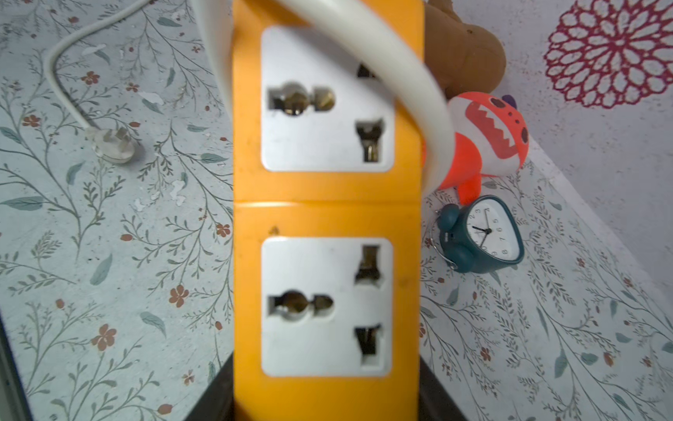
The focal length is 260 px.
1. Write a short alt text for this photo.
An orange and white power strip is held above a floral-patterned surface with a few small objects on it.
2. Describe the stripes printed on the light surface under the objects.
It has flowers and leaves, not stripes
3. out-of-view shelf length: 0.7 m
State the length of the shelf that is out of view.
The out-of-view shelf is 0.7 m long.
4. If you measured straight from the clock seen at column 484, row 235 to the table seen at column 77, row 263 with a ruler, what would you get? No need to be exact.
~450 millimetres
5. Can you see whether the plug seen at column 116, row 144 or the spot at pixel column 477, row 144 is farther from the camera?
the spot at pixel column 477, row 144
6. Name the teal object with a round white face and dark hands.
A small clock
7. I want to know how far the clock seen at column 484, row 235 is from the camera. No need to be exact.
~342 millimetres
